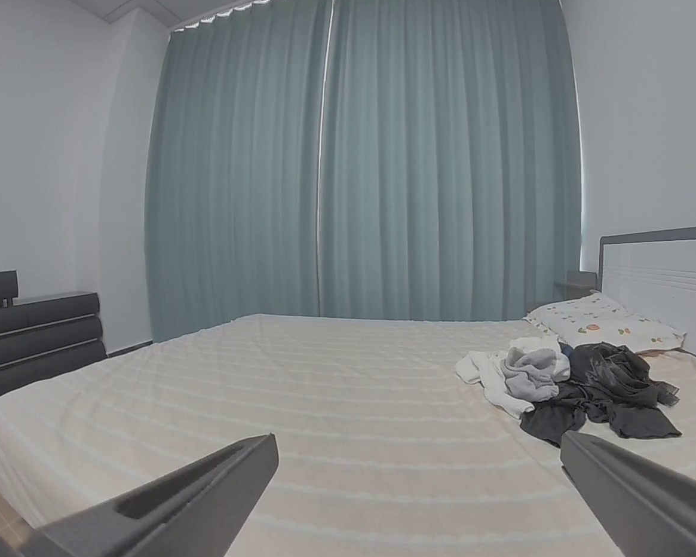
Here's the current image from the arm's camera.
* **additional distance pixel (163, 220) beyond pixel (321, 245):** 0.39 metres.
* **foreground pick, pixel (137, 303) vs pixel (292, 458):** Pixel (292, 458).
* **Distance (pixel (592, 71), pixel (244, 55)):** 2.47 metres.
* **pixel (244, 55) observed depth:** 2.16 metres.
